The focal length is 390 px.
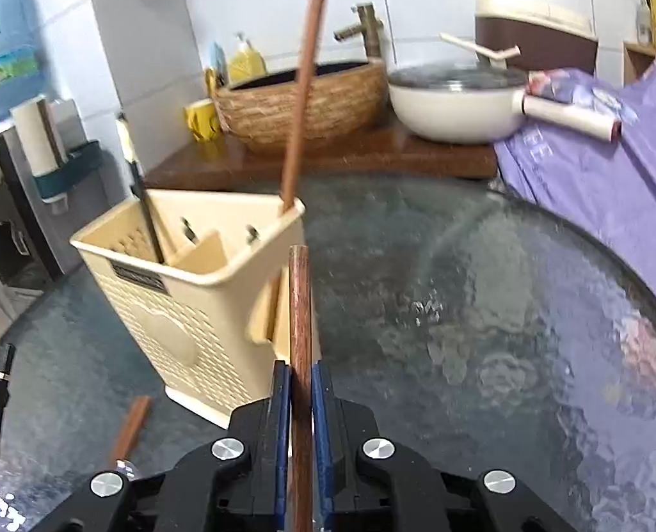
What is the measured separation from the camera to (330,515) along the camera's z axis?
0.197 feet

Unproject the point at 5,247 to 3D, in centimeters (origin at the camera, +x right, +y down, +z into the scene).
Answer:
(-89.9, -5.5, 83.0)

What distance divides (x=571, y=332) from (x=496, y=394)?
0.328ft

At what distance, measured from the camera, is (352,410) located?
90 mm

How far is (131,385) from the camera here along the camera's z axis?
318mm

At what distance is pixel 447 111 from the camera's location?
2.037 feet

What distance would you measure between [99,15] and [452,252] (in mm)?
914

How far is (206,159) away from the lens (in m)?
0.87

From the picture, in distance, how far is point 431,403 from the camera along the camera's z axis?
10.44 inches

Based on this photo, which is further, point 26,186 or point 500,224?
point 26,186

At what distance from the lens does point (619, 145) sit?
19.28 inches

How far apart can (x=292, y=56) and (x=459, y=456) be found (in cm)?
110.7

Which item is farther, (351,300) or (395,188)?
(395,188)

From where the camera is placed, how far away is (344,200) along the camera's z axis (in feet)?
1.86

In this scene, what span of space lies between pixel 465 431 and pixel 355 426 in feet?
0.64

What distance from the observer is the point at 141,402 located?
29.3 cm

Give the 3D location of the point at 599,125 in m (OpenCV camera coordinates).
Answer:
(0.428, -0.217, 0.479)

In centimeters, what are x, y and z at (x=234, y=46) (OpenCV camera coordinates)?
(-27.3, -67.0, 104.3)

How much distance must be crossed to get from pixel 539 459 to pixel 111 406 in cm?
34.4

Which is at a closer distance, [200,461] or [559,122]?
[200,461]

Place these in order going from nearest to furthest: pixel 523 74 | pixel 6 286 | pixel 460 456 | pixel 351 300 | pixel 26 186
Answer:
1. pixel 460 456
2. pixel 351 300
3. pixel 523 74
4. pixel 26 186
5. pixel 6 286

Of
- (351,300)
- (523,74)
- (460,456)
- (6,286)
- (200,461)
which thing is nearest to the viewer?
(200,461)

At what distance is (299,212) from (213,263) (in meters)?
0.08
